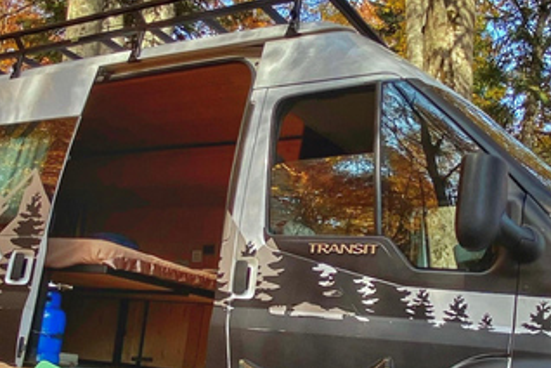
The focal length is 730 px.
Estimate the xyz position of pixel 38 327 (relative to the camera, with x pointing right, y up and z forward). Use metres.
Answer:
(-1.47, -0.89, 4.55)

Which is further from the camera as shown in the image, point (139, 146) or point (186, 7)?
point (186, 7)

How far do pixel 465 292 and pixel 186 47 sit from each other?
227 cm

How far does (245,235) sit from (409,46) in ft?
18.5

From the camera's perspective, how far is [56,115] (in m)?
4.69

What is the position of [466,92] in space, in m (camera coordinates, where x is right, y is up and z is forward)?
(1.81, 0.86, 6.83)

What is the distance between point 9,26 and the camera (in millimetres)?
13650

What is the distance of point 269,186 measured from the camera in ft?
12.4

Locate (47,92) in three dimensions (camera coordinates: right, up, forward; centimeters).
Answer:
(-150, 60, 482)

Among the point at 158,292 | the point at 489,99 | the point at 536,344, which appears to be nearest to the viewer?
the point at 536,344

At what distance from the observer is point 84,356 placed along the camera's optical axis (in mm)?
6339

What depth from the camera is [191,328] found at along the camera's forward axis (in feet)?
20.7

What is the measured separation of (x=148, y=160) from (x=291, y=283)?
3.96 metres

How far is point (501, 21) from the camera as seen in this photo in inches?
585

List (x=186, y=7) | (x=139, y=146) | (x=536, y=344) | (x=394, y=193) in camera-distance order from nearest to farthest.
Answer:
1. (x=536, y=344)
2. (x=394, y=193)
3. (x=139, y=146)
4. (x=186, y=7)

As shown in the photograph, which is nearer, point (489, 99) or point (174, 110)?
point (174, 110)

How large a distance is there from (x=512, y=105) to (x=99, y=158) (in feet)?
29.4

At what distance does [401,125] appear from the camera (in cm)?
354

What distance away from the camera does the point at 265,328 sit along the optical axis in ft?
11.5

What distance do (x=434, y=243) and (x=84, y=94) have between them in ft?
8.19

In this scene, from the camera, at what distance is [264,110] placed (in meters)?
3.91

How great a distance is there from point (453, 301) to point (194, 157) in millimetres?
4157

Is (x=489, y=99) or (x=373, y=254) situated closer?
(x=373, y=254)
